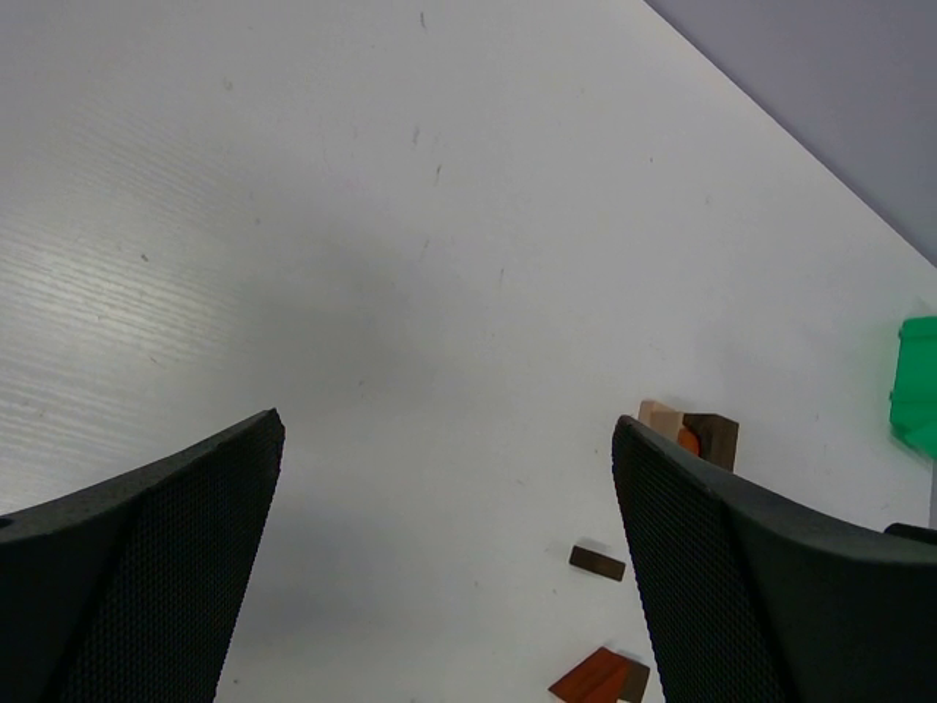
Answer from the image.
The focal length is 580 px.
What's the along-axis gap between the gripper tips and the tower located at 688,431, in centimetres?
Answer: Approx. 15.9 centimetres.
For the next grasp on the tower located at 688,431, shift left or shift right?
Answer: Right, no doubt.
